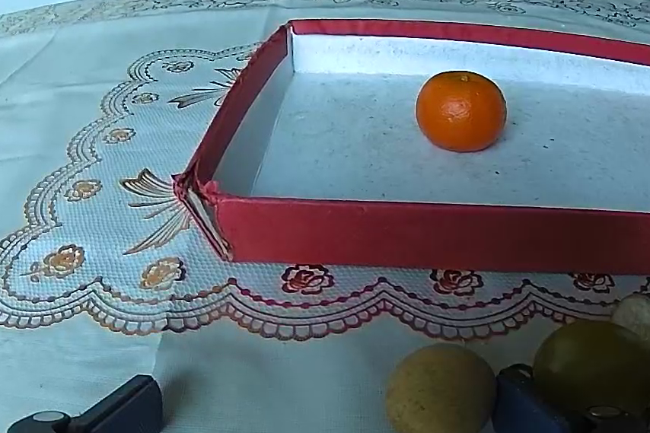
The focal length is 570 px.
Operator: If something struck the orange located at (462, 109) on its right as seen in the photo, would the orange located at (462, 109) move toward the edge or the middle of the frame?
Robot: The middle.
Operator: Compared with panning right, does panning the camera left carry more or less chance of the small tan round fruit located at (441, 390) blocking the middle of the view?
Robot: Less.
Operator: If you ran np.fliplr on the photo, which side would the small tan round fruit located at (441, 390) appear on, right or left?
Robot: Left.
Operator: If pixel rows were numbered from the bottom of the photo upward, which of the orange located at (462, 109) or the small tan round fruit located at (441, 390) would sit on a lower-numbered row?
Robot: The small tan round fruit.
Operator: After applying np.flipud to the image, which would appear lower, the small tan round fruit located at (441, 390) or the orange located at (462, 109)?
Robot: The orange.
